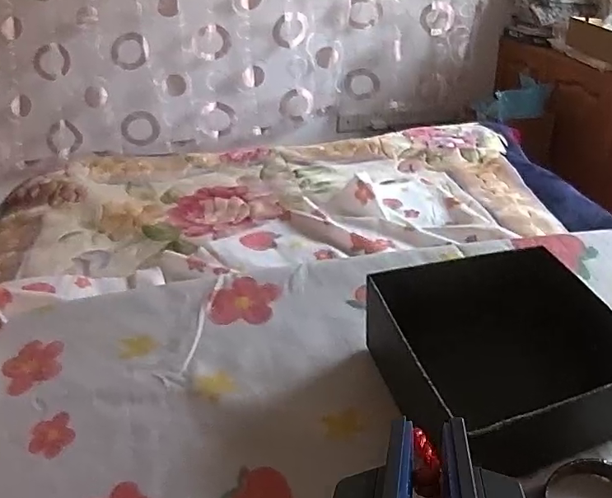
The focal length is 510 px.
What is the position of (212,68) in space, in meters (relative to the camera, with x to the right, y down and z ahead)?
(-0.392, -0.708, 1.898)

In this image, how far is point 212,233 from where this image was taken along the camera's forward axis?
1.002m

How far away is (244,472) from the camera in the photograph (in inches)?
9.73

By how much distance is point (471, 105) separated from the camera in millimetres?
2001

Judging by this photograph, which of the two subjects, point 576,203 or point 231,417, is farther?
point 576,203

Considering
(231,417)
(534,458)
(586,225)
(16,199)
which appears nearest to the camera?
(534,458)

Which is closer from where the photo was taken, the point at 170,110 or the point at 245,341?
the point at 245,341

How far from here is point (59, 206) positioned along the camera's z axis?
109.4cm

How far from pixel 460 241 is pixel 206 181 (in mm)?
646

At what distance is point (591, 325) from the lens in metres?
0.266

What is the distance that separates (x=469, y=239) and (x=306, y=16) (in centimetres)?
135.9

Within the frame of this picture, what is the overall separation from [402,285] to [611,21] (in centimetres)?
177.7

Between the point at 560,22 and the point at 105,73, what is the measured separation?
1.820 meters

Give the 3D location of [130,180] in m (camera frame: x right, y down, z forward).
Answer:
(-0.450, -0.176, 1.227)

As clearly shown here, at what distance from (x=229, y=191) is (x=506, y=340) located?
37.38 inches

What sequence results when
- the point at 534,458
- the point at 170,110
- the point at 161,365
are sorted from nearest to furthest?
the point at 534,458, the point at 161,365, the point at 170,110

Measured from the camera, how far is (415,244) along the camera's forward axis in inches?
36.67

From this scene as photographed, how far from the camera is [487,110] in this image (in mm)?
1796

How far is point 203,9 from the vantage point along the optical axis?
177.2 centimetres

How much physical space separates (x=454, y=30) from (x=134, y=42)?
130.5 centimetres

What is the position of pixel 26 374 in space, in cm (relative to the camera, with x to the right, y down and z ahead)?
(-20.7, 8.0, 31.8)

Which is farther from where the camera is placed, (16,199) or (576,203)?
(16,199)

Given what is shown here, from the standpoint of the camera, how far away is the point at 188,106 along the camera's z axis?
6.405 feet
